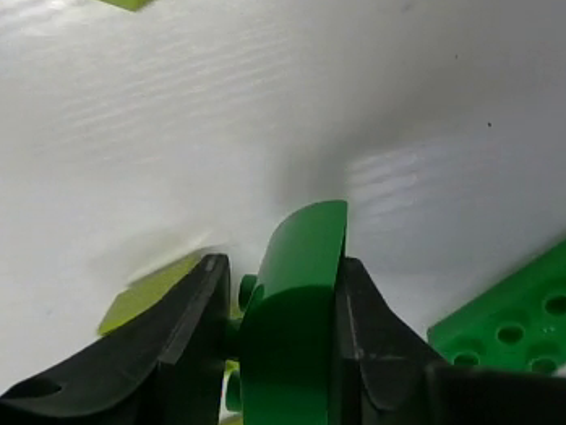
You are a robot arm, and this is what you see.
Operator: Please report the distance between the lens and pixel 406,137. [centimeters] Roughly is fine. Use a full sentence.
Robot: The distance from the camera to pixel 406,137 comes out to 17 cm.
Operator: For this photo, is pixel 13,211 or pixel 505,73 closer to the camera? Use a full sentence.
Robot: Of pixel 13,211 and pixel 505,73, the shallower in depth is pixel 505,73.
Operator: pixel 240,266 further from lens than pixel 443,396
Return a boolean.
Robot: True
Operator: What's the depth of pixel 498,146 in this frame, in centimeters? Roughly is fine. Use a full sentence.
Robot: Seen from the camera, pixel 498,146 lies at a depth of 17 cm.
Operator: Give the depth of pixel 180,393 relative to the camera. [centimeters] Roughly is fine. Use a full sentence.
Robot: From the lens, pixel 180,393 is about 10 cm away.
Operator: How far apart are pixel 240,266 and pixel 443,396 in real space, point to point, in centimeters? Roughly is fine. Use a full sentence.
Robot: The distance from pixel 240,266 to pixel 443,396 is 17 cm.
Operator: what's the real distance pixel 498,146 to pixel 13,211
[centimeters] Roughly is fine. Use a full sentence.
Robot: distance from pixel 498,146 to pixel 13,211 is roughly 15 cm
